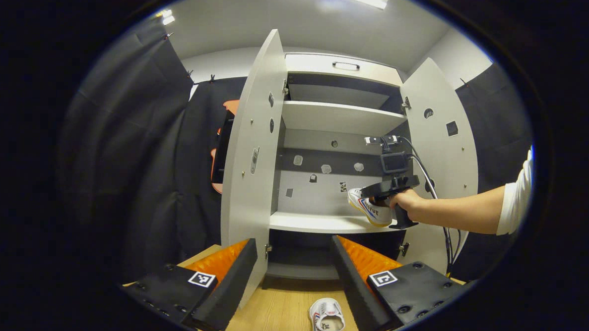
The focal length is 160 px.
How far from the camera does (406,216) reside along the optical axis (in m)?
0.270

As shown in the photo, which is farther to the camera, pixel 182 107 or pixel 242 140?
pixel 182 107

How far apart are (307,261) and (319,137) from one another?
23.64 inches

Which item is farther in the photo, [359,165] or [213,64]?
[213,64]

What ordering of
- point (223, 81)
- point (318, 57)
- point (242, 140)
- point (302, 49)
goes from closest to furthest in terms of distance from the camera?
point (242, 140)
point (318, 57)
point (223, 81)
point (302, 49)

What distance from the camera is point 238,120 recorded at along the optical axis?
201 millimetres

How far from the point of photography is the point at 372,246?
60.0 cm

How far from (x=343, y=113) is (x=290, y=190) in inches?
16.94

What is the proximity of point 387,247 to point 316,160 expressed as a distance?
0.533 meters

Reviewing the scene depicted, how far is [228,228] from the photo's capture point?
0.182m

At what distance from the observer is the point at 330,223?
19.61 inches

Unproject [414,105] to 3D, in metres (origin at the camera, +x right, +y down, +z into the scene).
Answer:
(0.407, -0.233, 0.388)

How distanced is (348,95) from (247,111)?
57.6cm

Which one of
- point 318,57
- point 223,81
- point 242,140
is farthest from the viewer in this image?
point 223,81

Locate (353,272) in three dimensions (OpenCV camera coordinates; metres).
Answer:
(0.039, 0.079, 0.075)

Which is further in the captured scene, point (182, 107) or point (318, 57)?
point (182, 107)

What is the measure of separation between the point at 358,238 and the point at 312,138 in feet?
1.900

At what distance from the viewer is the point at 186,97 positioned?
2.715ft

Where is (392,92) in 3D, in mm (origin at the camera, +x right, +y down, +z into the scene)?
(412, -351, 507)

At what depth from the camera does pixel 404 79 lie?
453 millimetres

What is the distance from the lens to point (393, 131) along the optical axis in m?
0.577

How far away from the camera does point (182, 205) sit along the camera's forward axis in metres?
0.742

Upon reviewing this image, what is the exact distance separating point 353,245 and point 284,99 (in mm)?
535
